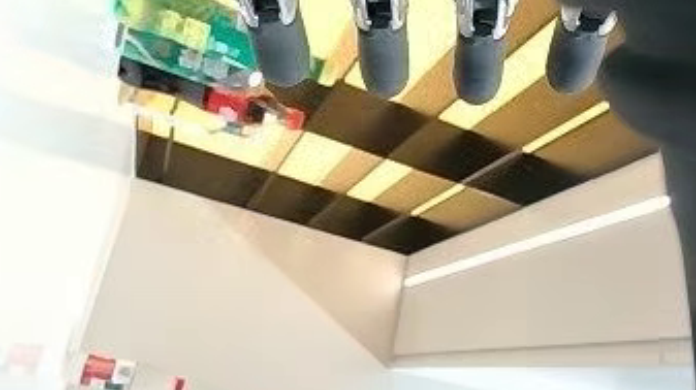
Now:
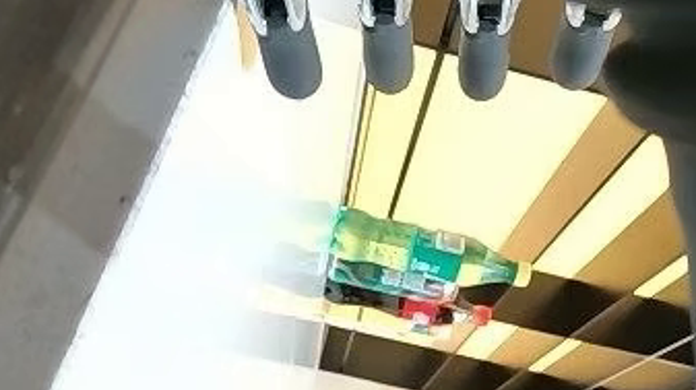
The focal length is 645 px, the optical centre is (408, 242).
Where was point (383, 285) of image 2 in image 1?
[180, 68]
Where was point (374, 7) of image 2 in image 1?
on the gripper
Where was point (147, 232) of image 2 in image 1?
out of view
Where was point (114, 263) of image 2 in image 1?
out of view
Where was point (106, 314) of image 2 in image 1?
out of view
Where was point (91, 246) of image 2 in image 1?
out of view
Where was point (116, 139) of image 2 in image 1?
out of view
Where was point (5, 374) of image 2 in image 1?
out of view
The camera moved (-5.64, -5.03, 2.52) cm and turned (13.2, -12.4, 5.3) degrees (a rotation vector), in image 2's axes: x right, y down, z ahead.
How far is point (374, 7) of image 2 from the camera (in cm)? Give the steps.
In image 1: it moves with the camera, so can't triangulate
Estimated depth ≈ 15.6 cm
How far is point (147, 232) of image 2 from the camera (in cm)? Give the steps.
In image 1: out of view, so can't triangulate
Estimated depth ≈ 10.0 cm
